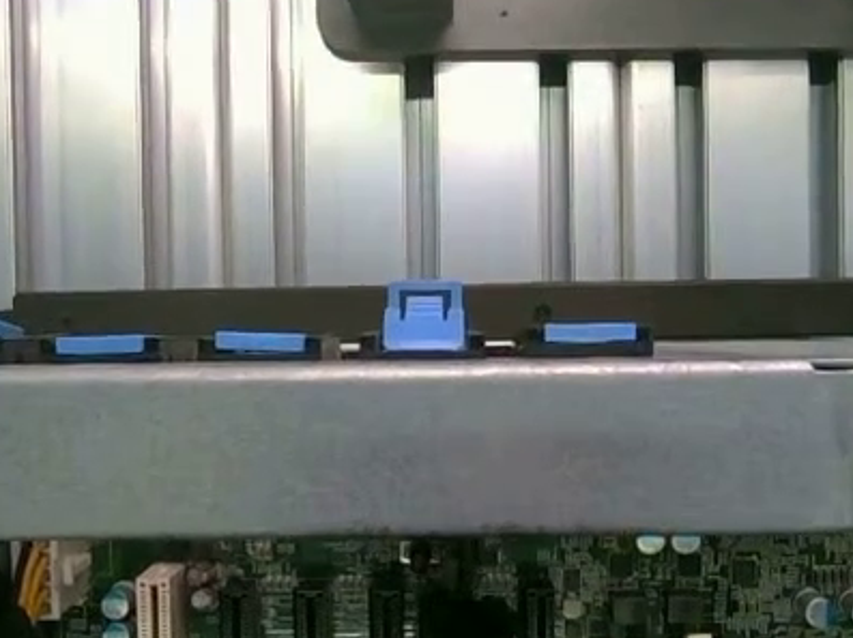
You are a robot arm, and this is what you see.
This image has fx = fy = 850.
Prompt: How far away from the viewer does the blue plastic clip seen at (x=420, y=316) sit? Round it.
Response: about 12 cm

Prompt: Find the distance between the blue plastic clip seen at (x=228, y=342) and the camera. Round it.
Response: about 10 cm

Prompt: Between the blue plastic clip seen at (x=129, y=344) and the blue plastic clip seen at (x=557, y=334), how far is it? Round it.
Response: about 5 cm

